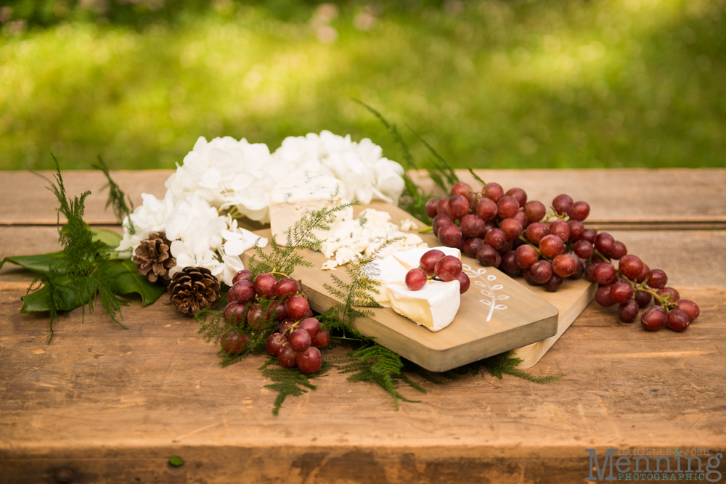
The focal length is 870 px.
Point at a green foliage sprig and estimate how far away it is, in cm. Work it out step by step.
Location: (431, 167)
Edges: (360, 100), (430, 220)
Size in pixels = √((430 - 360)² + (220 - 100)²) = 139 px
Physical size ≈ 14.6 cm
Depth = focal length × physical size / size in pixels = 870 × 14.6 / 139 = 91.4 cm
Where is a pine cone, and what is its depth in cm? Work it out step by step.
Location: (155, 258)
Edges: (153, 233), (156, 281)
Size in pixels = √((156 - 153)² + (281 - 233)²) = 48 px
Physical size ≈ 4.2 cm
Depth = focal length × physical size / size in pixels = 870 × 4.2 / 48 = 76.1 cm
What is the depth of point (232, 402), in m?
0.65
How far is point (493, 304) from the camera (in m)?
0.69
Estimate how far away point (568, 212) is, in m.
0.79
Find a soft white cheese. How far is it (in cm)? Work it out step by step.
Location: (302, 199)
Edges: (270, 219), (337, 178)
Size in pixels = √((337 - 270)² + (219 - 178)²) = 79 px
Physical size ≈ 6.9 cm
Depth = focal length × physical size / size in pixels = 870 × 6.9 / 79 = 76.0 cm
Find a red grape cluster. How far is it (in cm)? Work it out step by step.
Location: (555, 249)
Edges: (433, 199), (698, 313)
Size in pixels = √((698 - 433)² + (313 - 199)²) = 288 px
Physical size ≈ 25.2 cm
Depth = focal length × physical size / size in pixels = 870 × 25.2 / 288 = 76.1 cm
